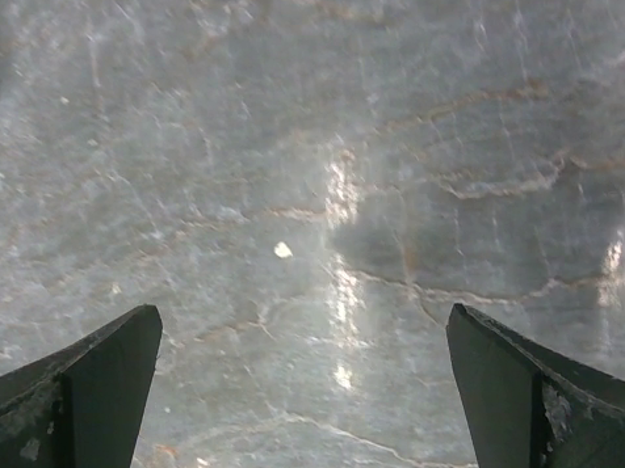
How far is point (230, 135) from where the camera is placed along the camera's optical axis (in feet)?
0.721

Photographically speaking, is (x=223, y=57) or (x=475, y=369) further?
(x=223, y=57)

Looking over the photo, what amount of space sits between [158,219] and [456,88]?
144 mm

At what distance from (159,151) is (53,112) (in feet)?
0.225

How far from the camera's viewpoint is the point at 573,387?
85 millimetres

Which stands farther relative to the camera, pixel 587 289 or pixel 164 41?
pixel 164 41

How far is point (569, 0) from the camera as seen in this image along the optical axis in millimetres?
165

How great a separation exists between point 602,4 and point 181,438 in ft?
0.835

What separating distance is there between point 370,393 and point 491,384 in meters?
0.104

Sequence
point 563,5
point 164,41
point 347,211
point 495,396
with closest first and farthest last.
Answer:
point 495,396
point 563,5
point 347,211
point 164,41

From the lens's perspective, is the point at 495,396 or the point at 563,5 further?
the point at 563,5

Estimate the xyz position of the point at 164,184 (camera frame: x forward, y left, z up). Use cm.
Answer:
(23.7, 6.8, 2.3)

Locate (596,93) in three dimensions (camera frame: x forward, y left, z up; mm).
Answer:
(165, -91, 45)

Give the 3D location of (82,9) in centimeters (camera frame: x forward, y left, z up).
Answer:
(24.0, 10.8, 10.5)

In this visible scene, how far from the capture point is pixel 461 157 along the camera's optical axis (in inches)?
7.26

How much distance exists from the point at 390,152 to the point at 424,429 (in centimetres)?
11.1

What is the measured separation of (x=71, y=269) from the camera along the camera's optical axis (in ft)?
0.884

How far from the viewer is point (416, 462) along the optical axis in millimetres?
209

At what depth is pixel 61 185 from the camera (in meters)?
0.263

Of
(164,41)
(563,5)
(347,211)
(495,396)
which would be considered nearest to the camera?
(495,396)

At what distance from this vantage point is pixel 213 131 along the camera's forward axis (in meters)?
0.223

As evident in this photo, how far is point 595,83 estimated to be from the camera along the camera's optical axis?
0.165 metres

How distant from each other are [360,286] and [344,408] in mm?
55
